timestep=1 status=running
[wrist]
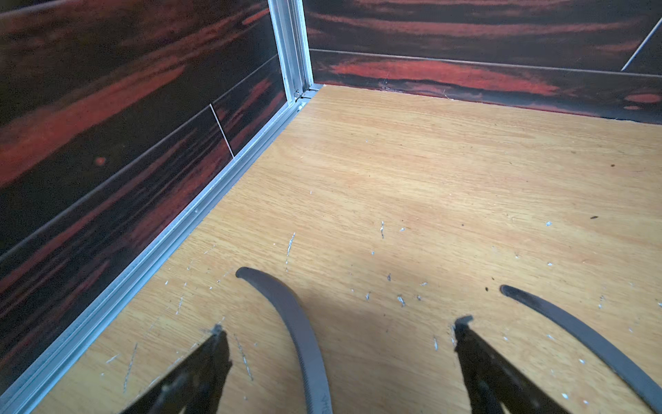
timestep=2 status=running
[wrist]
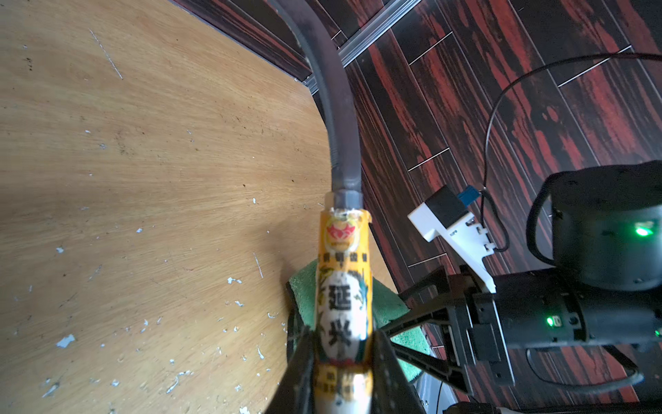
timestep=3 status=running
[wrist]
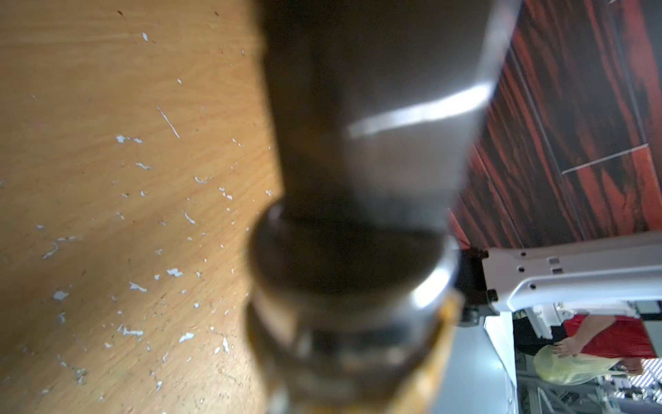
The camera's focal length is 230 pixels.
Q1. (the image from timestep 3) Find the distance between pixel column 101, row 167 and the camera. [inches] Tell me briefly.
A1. Roughly 7.0 inches.

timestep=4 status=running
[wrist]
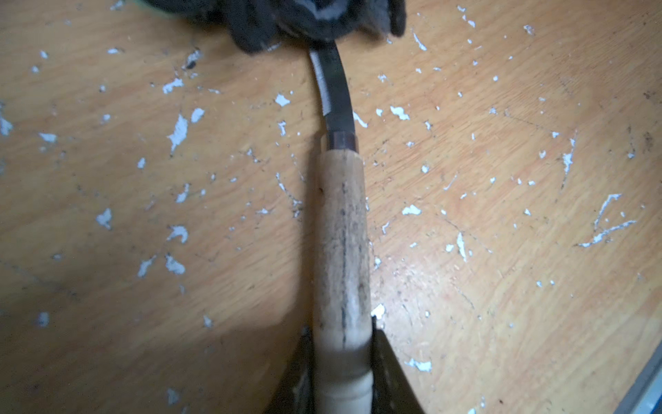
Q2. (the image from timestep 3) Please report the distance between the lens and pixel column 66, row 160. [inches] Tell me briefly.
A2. Somewhere near 6.5 inches.

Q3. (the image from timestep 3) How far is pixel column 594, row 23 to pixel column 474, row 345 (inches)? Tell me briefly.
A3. Looks like 23.0 inches.

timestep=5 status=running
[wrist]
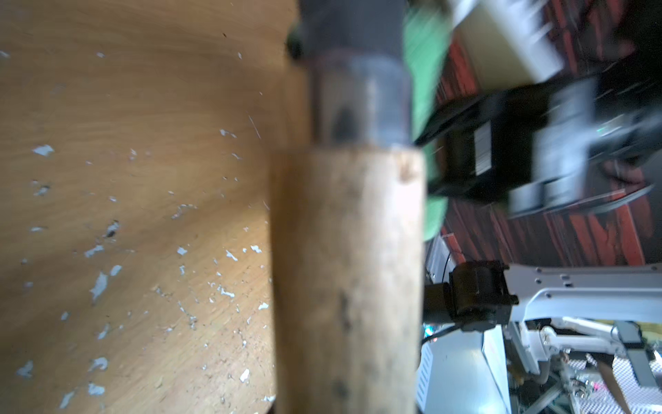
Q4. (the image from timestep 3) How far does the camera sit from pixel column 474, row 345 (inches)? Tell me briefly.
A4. 20.7 inches.

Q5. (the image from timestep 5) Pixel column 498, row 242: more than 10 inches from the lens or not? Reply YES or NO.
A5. YES

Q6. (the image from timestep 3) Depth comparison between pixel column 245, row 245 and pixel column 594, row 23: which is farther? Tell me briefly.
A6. Pixel column 594, row 23, I'd say.

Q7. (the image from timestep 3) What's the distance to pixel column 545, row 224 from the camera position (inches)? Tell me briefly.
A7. Approximately 20.4 inches.

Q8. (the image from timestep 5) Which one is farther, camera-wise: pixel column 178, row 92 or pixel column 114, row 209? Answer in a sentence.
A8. Pixel column 178, row 92 is further away.

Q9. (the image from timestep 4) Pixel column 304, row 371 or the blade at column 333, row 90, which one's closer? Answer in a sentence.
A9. The nearer one is pixel column 304, row 371.

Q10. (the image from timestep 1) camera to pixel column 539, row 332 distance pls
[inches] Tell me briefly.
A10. About 6.2 inches from the camera.

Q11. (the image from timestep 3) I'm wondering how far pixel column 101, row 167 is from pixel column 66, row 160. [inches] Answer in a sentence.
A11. I get 0.7 inches.

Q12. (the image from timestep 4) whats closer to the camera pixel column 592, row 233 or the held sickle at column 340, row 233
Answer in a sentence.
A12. That would be the held sickle at column 340, row 233.

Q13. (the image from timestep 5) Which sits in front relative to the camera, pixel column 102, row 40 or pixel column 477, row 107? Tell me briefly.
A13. Looks like pixel column 477, row 107.

